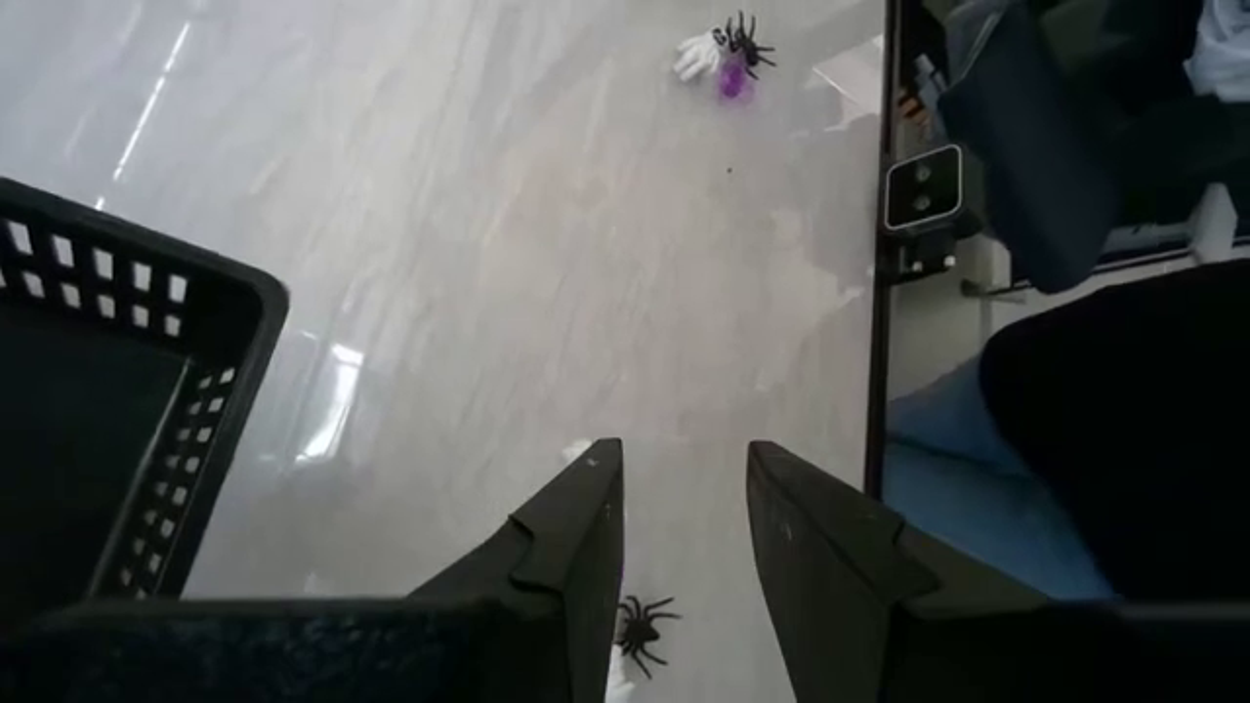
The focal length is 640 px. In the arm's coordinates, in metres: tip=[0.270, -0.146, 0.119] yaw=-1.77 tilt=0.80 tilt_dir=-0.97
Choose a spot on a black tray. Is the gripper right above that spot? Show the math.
Black tray: pixel (118, 393)
Spot straight below the gripper: (440, 476)
Gap right in the picture ≈ -0.087 m
Gap up in the picture ≈ 0.020 m
Picture right, in the arm's axes = (cos(yaw), sin(yaw)) = (cos(-1.77), sin(-1.77)) = (-0.198, -0.980)
Picture up, in the arm's axes = (-sin(yaw), cos(yaw)) = (0.980, -0.198)
Move = gap right × picture right + gap up × picture up = -0.087 × (-0.198, -0.980) + 0.020 × (0.980, -0.198) = (0.037, 0.081) m
Target = tip + move = (0.270, -0.146) + (0.037, 0.081) = (0.307, -0.065) m
Distance to move = √(0.037² + 0.081²) = 0.089 m
Lined up (within 0.02 m)? 0.089 ≥ 0.02, so no
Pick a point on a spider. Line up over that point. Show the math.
Spider: pixel (643, 629)
Spot straight below the gripper: (440, 476)
Gap right in the picture ≈ 0.082 m
Gap up in the picture ≈ -0.058 m
Picture right, in the arm's axes = (cos(yaw), sin(yaw)) = (cos(-1.77), sin(-1.77)) = (-0.198, -0.980)
Picture up, in the arm's axes = (-sin(yaw), cos(yaw)) = (0.980, -0.198)
Move = gap right × picture right + gap up × picture up = 0.082 × (-0.198, -0.980) + (-0.058) × (0.980, -0.198) = (-0.073, -0.069) m
Target = tip + move = (0.270, -0.146) + (-0.073, -0.069) = (0.197, -0.215) m
Distance to move = √((-0.073)² + (-0.069)²) = 0.100 m
Lined up before the move (within 0.02 m)? 0.100 ≥ 0.02, so no
